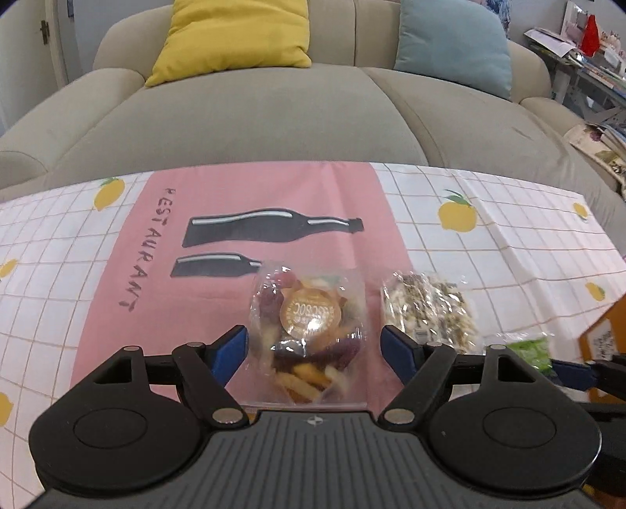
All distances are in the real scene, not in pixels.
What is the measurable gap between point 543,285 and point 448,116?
429 mm

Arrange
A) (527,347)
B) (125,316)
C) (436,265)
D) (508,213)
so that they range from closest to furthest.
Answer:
(527,347)
(125,316)
(436,265)
(508,213)

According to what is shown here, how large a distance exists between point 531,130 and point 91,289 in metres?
0.91

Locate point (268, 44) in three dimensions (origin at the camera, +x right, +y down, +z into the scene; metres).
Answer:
(-0.118, -0.551, 0.578)

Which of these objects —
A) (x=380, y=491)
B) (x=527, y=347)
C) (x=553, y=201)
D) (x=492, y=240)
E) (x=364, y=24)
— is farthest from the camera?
(x=364, y=24)

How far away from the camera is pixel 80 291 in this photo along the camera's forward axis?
207 mm

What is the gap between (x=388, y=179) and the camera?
337mm

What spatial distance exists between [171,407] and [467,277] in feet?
0.85

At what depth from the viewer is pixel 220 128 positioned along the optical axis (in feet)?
1.33

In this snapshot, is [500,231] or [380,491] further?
[500,231]

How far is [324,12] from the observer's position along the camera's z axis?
693 mm

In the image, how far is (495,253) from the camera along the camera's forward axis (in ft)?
0.88

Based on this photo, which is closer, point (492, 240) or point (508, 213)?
point (492, 240)

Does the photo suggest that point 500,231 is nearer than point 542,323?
No

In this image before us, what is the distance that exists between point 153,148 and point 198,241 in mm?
238

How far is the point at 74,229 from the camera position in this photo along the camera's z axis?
0.845ft

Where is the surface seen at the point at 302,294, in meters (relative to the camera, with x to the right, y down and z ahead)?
(-0.006, 0.016, 0.147)

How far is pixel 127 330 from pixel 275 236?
0.504ft

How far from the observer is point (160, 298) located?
212 millimetres

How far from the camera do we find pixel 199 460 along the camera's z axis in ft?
0.15

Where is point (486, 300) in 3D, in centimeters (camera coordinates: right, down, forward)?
(15.5, 3.4, 23.0)

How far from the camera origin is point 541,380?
0.06 meters

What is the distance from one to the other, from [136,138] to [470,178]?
0.53 meters
